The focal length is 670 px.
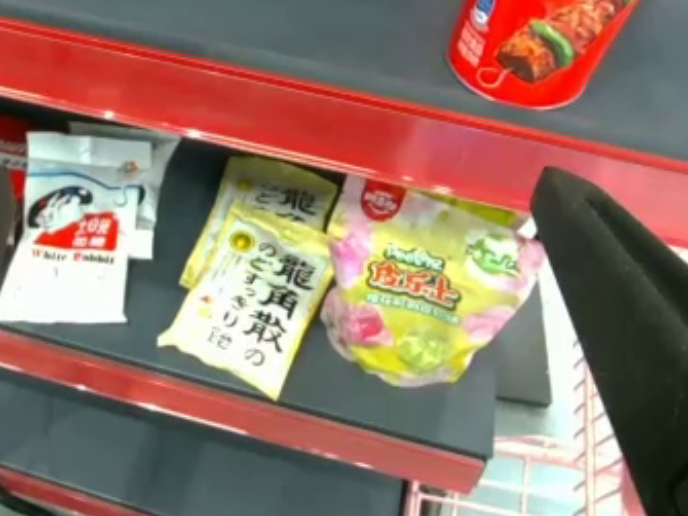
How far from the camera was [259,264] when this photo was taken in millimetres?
711

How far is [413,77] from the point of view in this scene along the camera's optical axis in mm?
323

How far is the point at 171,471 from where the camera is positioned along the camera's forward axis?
0.997 meters

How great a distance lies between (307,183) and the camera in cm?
79.2

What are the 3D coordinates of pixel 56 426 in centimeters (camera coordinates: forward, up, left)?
(99.2, -26.3, 44.3)

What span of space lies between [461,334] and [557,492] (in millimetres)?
678

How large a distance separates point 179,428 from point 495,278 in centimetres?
63.4

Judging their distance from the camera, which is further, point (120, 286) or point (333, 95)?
point (120, 286)

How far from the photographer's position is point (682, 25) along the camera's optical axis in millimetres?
380

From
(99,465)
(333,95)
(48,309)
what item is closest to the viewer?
(333,95)

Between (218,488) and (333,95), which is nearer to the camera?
(333,95)

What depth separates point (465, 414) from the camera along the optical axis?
2.287ft

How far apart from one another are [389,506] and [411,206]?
1.979 feet

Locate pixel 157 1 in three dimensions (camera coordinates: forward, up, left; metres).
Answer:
(0.329, 0.133, 0.096)

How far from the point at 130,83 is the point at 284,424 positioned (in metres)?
0.436

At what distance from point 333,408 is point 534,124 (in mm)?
420

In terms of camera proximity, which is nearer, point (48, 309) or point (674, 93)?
point (674, 93)

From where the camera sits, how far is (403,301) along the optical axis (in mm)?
623

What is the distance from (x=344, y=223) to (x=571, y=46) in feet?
1.069

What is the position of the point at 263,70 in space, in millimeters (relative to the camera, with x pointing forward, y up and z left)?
(315, 89, 39)

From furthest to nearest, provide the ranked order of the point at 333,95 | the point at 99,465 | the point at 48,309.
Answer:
the point at 99,465 > the point at 48,309 > the point at 333,95

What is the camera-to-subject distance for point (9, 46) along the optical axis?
1.025ft

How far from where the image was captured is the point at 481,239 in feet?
1.900
